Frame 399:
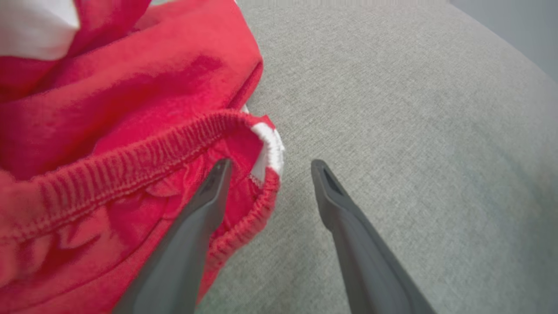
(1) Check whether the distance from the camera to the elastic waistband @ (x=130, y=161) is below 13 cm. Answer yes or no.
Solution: yes
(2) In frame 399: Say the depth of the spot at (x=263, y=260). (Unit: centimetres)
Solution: around 9.9 cm
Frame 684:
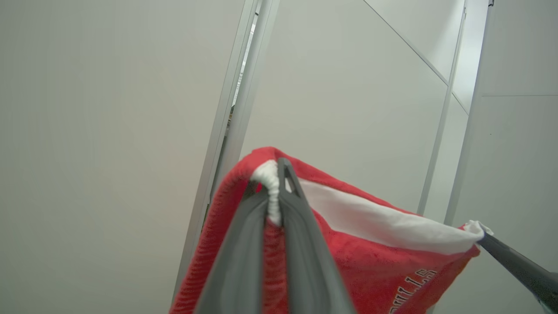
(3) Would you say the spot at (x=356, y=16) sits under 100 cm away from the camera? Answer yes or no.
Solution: yes
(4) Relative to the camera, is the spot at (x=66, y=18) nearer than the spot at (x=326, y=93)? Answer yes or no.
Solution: yes
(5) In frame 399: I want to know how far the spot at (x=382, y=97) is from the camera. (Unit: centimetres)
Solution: around 16.3 cm
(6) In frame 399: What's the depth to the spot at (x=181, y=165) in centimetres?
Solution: around 9.4 cm
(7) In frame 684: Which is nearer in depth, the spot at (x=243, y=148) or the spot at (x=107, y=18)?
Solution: the spot at (x=107, y=18)
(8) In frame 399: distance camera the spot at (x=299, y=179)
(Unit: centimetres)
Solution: around 12.0 cm
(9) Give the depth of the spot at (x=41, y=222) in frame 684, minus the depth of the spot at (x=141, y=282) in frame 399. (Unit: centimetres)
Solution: 25.0 cm
